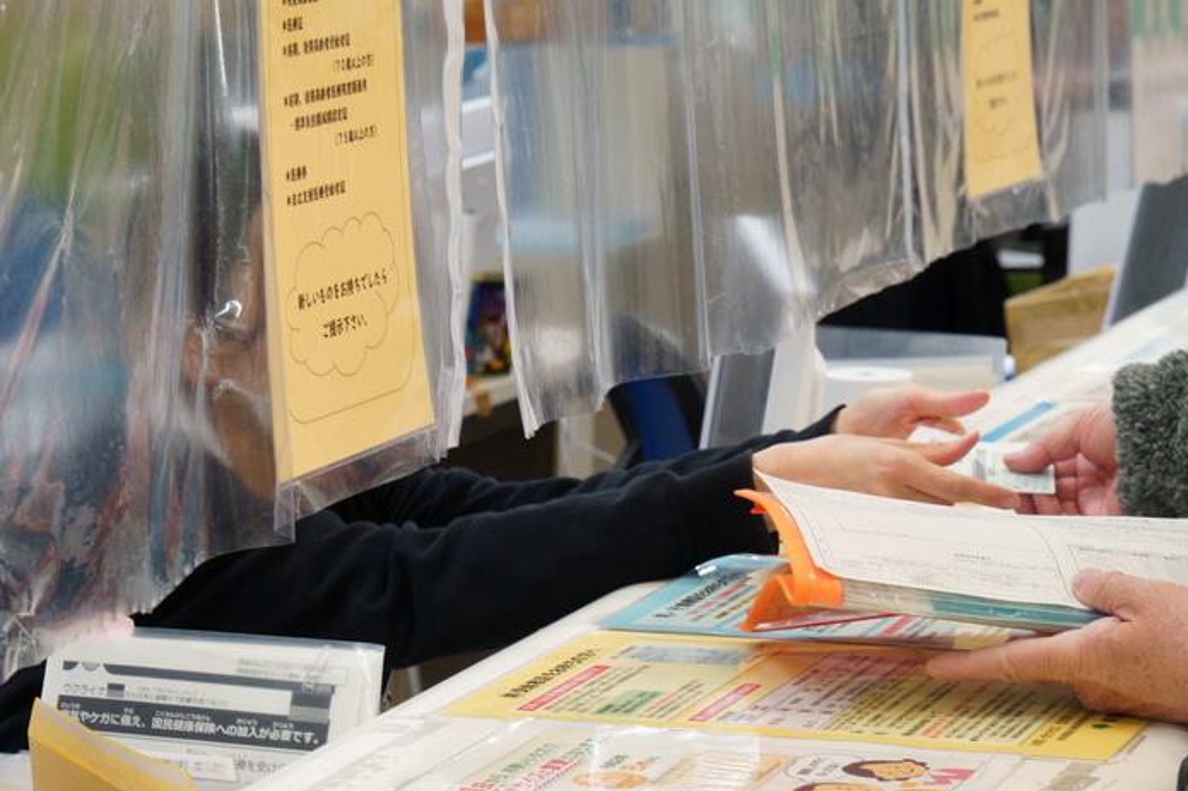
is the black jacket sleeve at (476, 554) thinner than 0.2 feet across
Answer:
no
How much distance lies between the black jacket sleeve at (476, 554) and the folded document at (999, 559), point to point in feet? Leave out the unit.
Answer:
1.4
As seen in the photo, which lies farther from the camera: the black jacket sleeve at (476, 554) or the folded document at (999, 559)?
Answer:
black jacket sleeve
